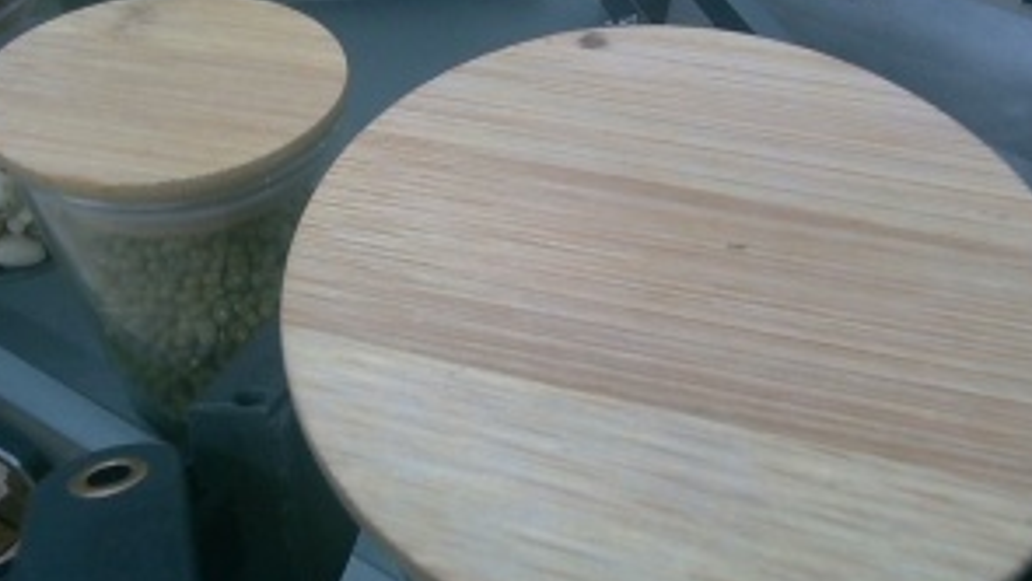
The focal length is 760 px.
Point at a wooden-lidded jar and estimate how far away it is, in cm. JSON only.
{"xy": [155, 106], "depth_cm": 13.5}
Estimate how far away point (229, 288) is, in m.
0.147
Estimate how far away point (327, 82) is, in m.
0.146
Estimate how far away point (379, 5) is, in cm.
31.8
